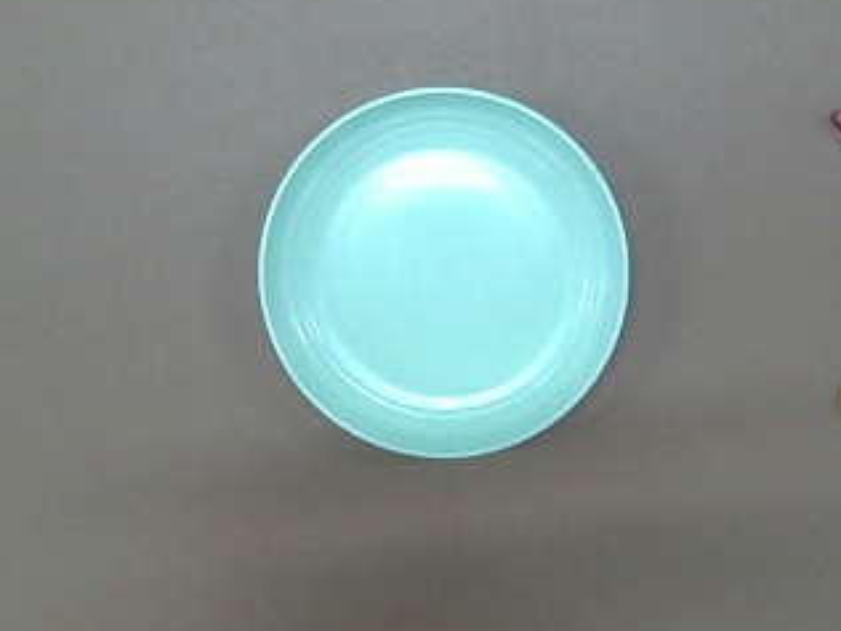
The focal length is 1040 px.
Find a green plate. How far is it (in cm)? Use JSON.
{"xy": [445, 240], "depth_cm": 56.6}
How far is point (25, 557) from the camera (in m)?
0.601
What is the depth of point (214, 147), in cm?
56.7
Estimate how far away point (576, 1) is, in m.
0.552
